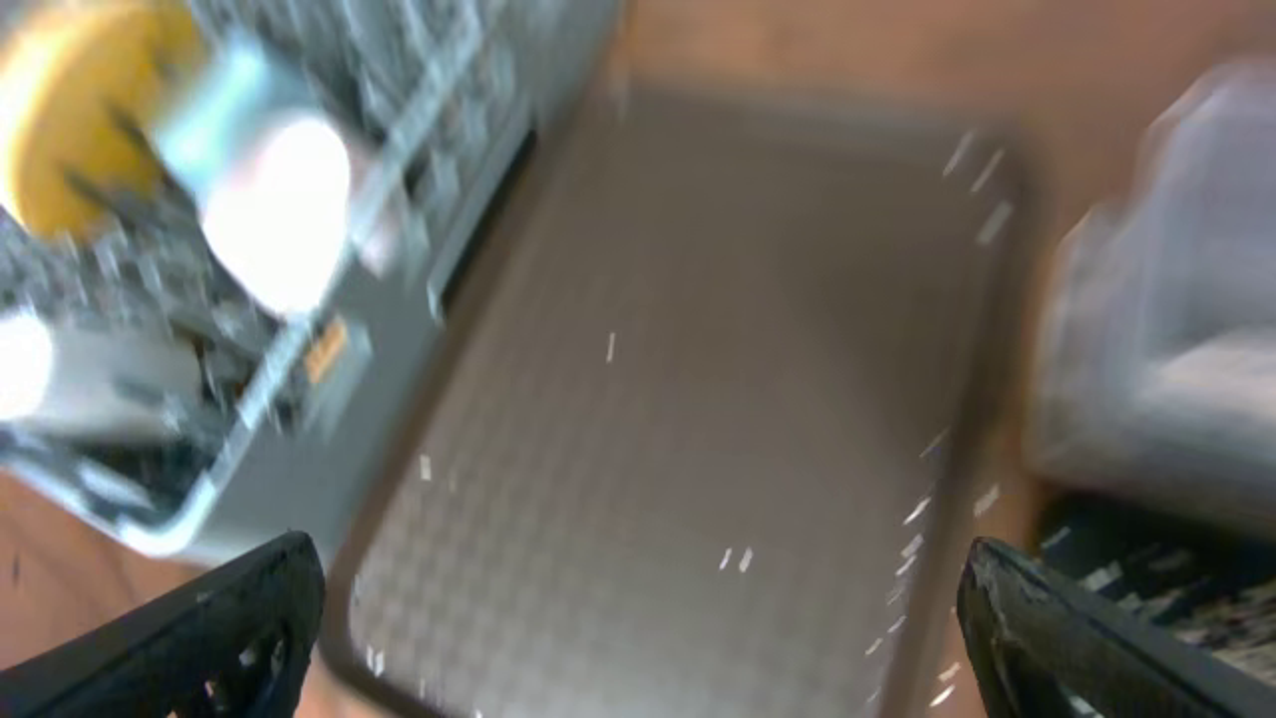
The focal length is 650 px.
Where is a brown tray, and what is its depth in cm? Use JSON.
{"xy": [627, 555], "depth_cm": 32.8}
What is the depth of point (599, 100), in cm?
44.5
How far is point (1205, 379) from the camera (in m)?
0.250
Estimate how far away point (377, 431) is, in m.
0.370
